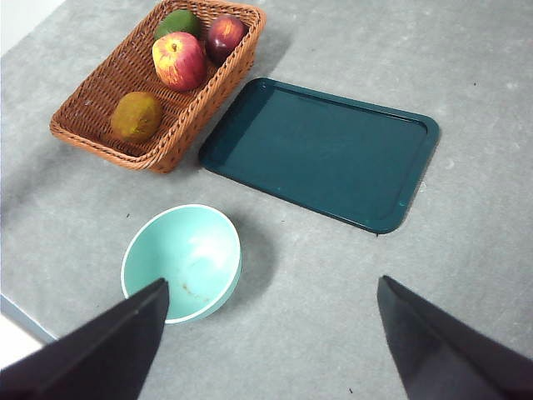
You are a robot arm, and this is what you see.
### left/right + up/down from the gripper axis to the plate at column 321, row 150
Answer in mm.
Go 58 millimeters to the right and 38 millimeters down.

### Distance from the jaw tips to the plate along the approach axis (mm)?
Approx. 343 millimeters.

